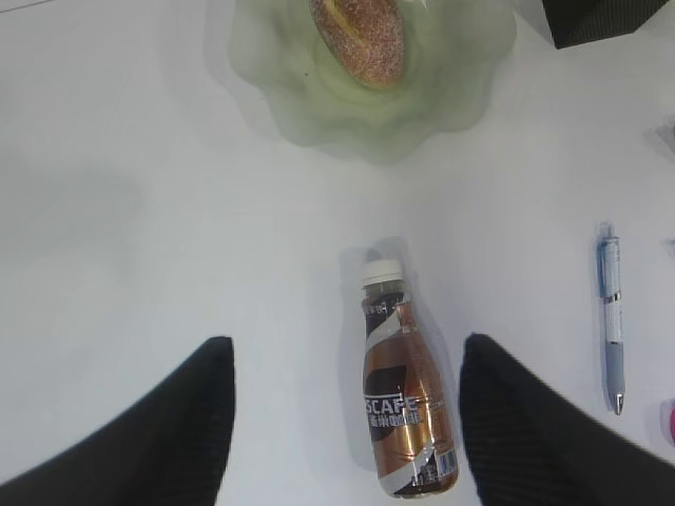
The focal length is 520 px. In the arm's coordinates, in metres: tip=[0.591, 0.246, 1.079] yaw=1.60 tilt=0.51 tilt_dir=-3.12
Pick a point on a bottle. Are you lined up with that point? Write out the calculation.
Bottle: pixel (406, 410)
Spot straight below the gripper: (339, 329)
Error right in the image ~ 0.045 m
Error up in the image ~ -0.052 m
Image right, in the arm's axes = (cos(yaw), sin(yaw)) = (cos(1.60), sin(1.60)) = (-0.029, 1.000)
Image up, in the arm's axes = (-sin(yaw), cos(yaw)) = (-1.000, -0.029)
Move = error right * image right + error up * image up = 0.045 * (-0.029, 1.000) + (-0.052) * (-1.000, -0.029) = (0.051, 0.047) m
New position = tip + move = (0.591, 0.246) + (0.051, 0.047) = (0.642, 0.293) m
Length of the move = sqrt(0.051**2 + 0.047**2) = 0.069 m
Lined up (within 0.02 m)? 0.069 >= 0.02, so no
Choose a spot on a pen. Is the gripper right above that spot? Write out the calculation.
Pen: pixel (608, 250)
Spot straight below the gripper: (339, 329)
Error right in the image ~ 0.215 m
Error up in the image ~ 0.066 m
Image right, in the arm's axes = (cos(yaw), sin(yaw)) = (cos(1.60), sin(1.60)) = (-0.029, 1.000)
Image up, in the arm's axes = (-sin(yaw), cos(yaw)) = (-1.000, -0.029)
Move = error right * image right + error up * image up = 0.215 * (-0.029, 1.000) + 0.066 * (-1.000, -0.029) = (-0.072, 0.213) m
New position = tip + move = (0.591, 0.246) + (-0.072, 0.213) = (0.519, 0.459) m
Length of the move = sqrt((-0.072)**2 + 0.213**2) = 0.225 m
Lined up (within 0.02 m)? 0.225 >= 0.02, so no
